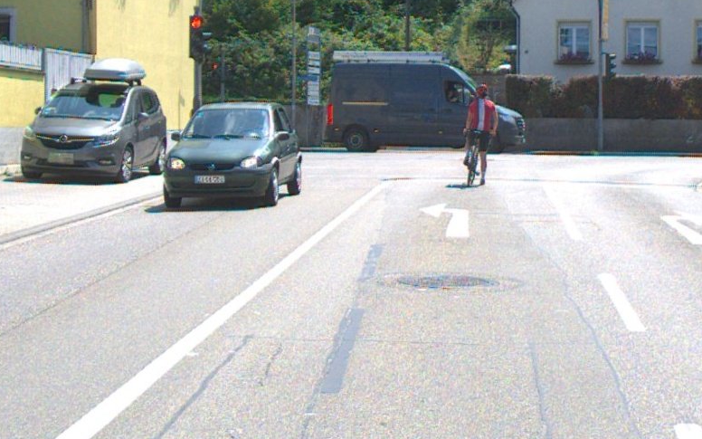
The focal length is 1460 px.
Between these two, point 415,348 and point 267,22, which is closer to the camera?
point 415,348

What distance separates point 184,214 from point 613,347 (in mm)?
10965

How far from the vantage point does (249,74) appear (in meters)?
54.3

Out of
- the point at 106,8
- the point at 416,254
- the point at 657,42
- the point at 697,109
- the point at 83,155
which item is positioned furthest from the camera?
the point at 657,42

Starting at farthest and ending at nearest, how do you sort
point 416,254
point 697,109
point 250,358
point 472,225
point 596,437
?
1. point 697,109
2. point 472,225
3. point 416,254
4. point 250,358
5. point 596,437

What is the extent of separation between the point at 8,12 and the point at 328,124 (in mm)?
14560

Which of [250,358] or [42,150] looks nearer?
[250,358]

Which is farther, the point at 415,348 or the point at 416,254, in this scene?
the point at 416,254

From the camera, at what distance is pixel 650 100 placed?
1955 inches

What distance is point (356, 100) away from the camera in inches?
1718

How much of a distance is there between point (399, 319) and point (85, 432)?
12.5 feet

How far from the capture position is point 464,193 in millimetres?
23357

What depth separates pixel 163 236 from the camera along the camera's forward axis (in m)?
16.2

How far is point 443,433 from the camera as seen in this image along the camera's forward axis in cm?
700

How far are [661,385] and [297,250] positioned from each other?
22.3ft

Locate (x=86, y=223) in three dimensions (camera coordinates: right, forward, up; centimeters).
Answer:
(-334, 1854, -4)

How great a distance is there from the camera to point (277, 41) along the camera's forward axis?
55674mm

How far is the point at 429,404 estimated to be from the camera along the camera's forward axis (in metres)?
7.61

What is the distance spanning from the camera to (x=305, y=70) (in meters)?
55.0

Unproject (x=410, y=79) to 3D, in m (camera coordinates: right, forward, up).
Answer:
(1.78, 43.37, 3.99)

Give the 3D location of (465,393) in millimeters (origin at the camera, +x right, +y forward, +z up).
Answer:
(619, 7964, -892)

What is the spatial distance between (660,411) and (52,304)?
17.1 ft

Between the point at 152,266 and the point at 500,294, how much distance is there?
343cm
